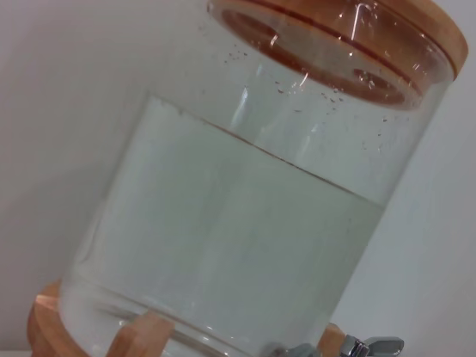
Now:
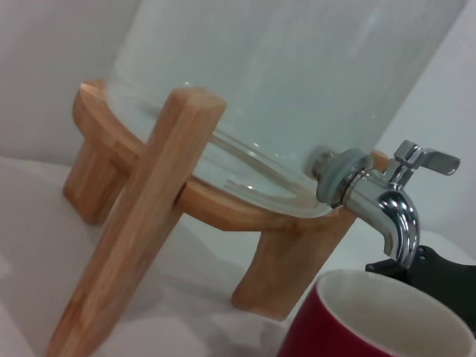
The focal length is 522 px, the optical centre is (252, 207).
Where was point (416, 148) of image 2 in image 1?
[358, 343]
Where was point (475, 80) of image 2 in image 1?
[421, 215]
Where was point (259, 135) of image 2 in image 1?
[210, 336]
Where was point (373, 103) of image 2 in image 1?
[314, 300]
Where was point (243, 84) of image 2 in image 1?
[191, 292]
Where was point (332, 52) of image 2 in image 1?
[271, 262]
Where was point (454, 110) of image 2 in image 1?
[406, 243]
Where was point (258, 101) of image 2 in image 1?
[206, 307]
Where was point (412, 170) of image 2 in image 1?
out of view
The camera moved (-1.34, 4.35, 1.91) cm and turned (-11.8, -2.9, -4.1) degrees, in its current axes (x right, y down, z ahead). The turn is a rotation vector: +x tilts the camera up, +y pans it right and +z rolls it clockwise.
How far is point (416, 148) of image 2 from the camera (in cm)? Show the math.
Same point in image 1: (358, 343)
Lens distortion: small
Corrected for the turn = (358, 343) rotated by (11.8, 2.9, 4.1) degrees = (376, 241)
Shift in y = 241 − 148 = 93 px
Pixels from centre = 241 − 207 = 34 px
Depth = (focal length × move down − pixels from centre × move ahead) ÷ shift = (522 × 4.35 − 34 × 1.91) ÷ 93 = (2270.7 − 64.94) ÷ 93 = 2205.76 ÷ 93 = 23.7 cm
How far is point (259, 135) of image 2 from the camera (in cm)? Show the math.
Same point in image 1: (210, 336)
Lens distortion: small
Corrected for the turn = (210, 336) rotated by (11.8, 2.9, 4.1) degrees = (232, 224)
Shift in y = 224 − 135 = 89 px
Pixels from centre = 224 − 207 = 17 px
Depth = (focal length × move down − pixels from centre × move ahead) ÷ shift = (522 × 4.35 − 17 × 1.91) ÷ 89 = (2270.7 − 32.47) ÷ 89 = 2238.23 ÷ 89 = 25.1 cm
